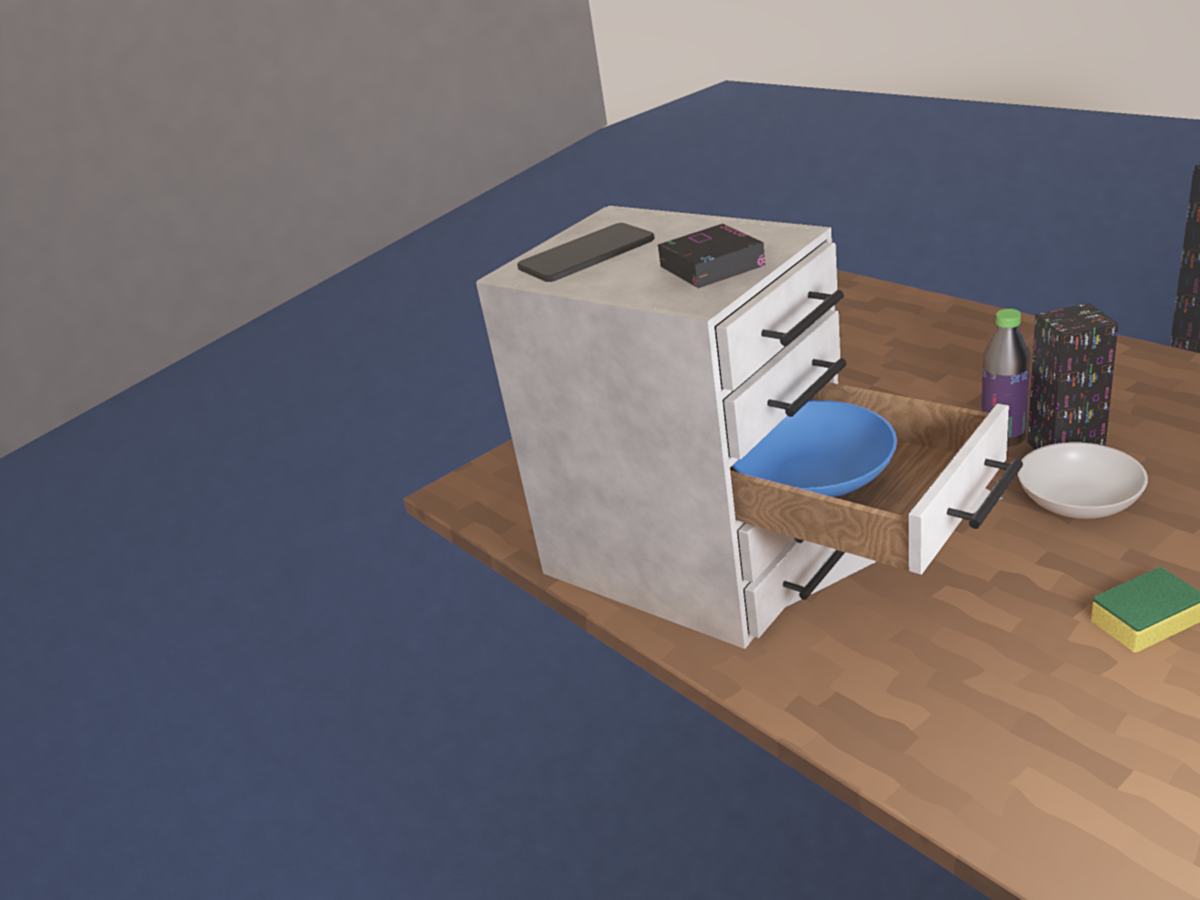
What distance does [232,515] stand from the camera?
3315mm

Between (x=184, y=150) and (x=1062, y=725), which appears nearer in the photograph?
(x=1062, y=725)

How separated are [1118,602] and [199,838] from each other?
1876 millimetres

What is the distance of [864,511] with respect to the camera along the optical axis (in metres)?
1.02

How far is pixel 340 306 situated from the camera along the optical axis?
185.21 inches

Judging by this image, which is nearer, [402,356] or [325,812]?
[325,812]

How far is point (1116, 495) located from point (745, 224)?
23.26 inches

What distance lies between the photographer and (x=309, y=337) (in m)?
4.45

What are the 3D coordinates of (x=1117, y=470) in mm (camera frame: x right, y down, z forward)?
(660, 26, 1356)

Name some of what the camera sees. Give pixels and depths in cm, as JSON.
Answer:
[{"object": "box", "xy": [1071, 376], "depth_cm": 135.2}, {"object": "phone", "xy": [585, 252], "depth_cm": 119.0}]

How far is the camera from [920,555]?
100.4cm

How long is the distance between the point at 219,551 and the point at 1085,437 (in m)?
2.51

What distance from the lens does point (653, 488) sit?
1173 millimetres

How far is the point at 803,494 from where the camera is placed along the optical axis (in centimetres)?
106.1

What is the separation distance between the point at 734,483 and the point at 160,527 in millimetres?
2685

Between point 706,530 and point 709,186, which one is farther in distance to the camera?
point 709,186

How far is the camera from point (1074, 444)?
4.548ft

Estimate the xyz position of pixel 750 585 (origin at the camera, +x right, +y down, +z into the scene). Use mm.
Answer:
(168, 151, 1186)
